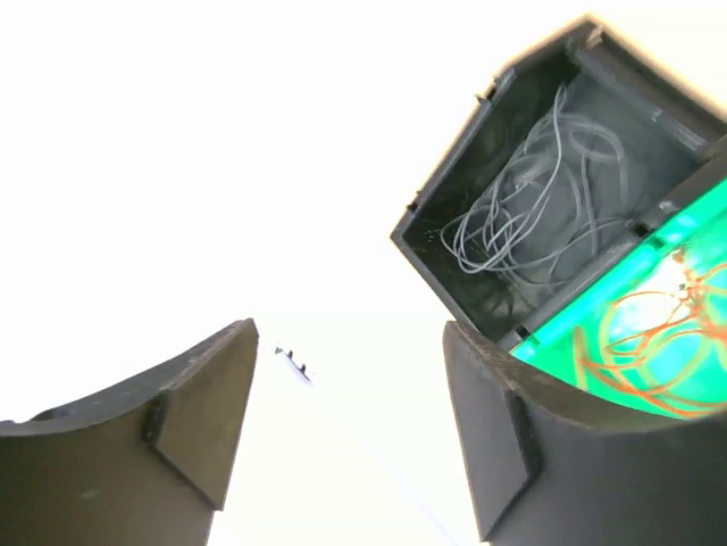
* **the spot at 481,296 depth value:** 32.4 cm
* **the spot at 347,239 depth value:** 49.1 cm
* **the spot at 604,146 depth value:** 29.5 cm
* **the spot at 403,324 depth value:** 45.6 cm
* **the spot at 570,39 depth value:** 26.8 cm
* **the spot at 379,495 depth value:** 51.9 cm
